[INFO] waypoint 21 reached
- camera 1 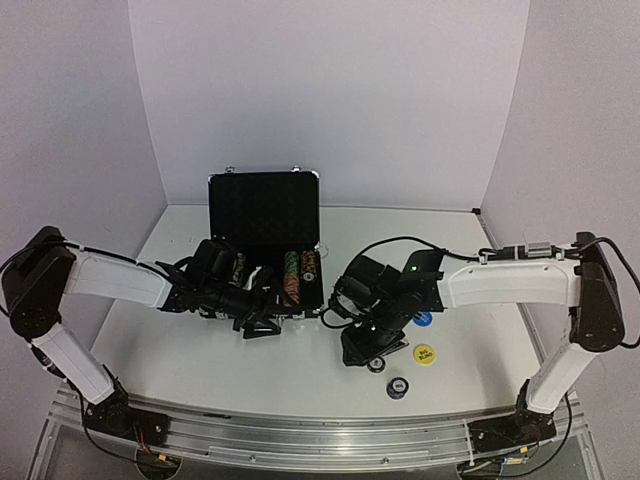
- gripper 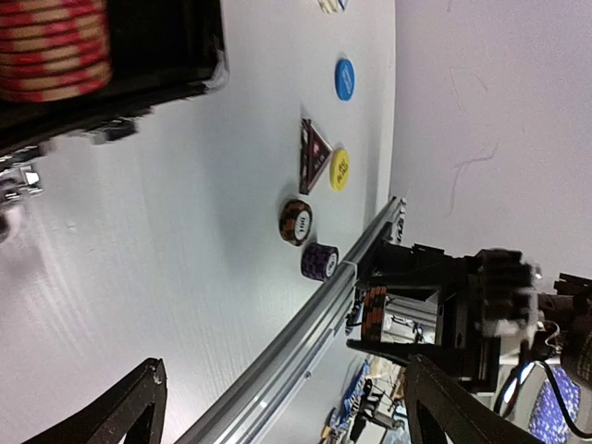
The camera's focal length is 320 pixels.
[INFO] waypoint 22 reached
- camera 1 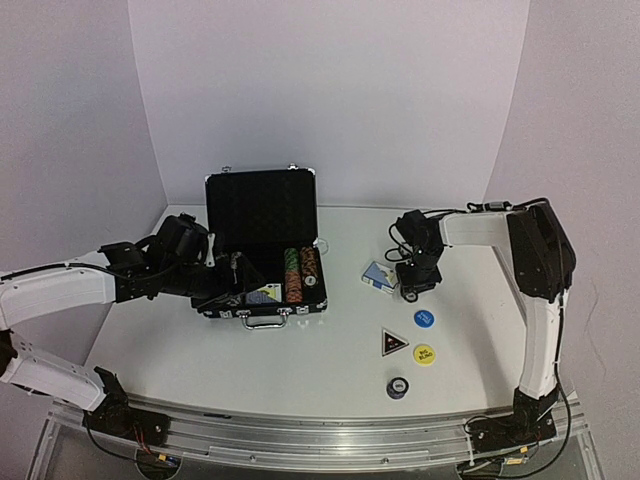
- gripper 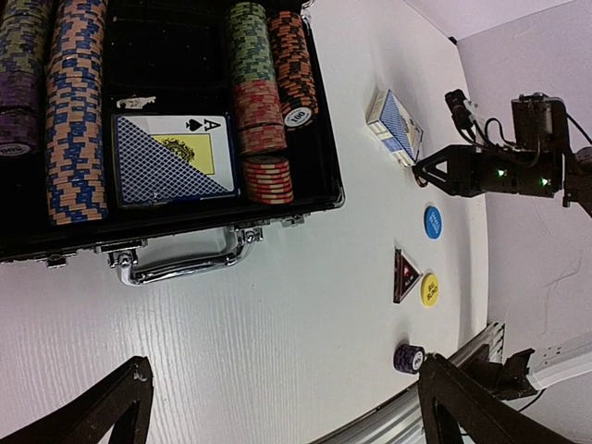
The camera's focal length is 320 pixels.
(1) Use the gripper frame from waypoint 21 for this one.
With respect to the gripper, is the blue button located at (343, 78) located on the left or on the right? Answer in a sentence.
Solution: It's right for the blue button located at (343, 78).
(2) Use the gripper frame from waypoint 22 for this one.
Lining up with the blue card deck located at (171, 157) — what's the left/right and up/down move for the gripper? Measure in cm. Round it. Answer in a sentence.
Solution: The move is 8 cm left and 4 cm up.
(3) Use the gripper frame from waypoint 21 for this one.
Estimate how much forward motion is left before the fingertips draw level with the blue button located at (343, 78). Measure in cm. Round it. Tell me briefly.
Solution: About 30 cm along the axis.
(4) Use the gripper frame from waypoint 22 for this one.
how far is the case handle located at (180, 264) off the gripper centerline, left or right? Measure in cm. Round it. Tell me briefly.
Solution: Close to 8 cm left.
